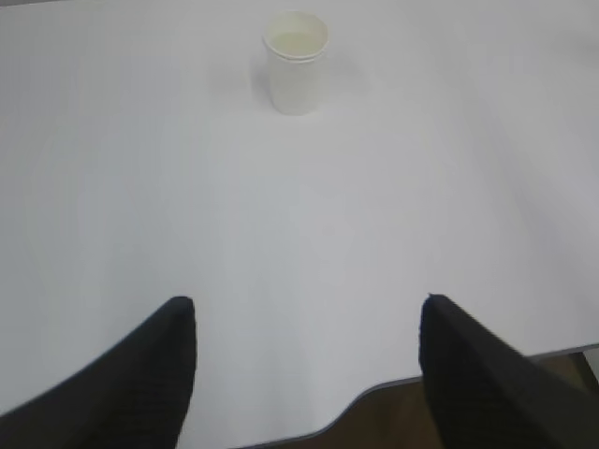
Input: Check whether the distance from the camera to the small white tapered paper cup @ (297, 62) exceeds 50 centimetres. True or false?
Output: False.
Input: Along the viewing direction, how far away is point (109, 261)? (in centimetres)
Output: I'd estimate 40 centimetres.
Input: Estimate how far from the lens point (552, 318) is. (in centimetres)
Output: That's 37 centimetres.
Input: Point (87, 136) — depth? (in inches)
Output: Looks like 19 inches.
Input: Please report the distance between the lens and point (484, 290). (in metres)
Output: Close to 0.39 metres.
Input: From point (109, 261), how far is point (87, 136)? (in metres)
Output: Looks like 0.16 metres.
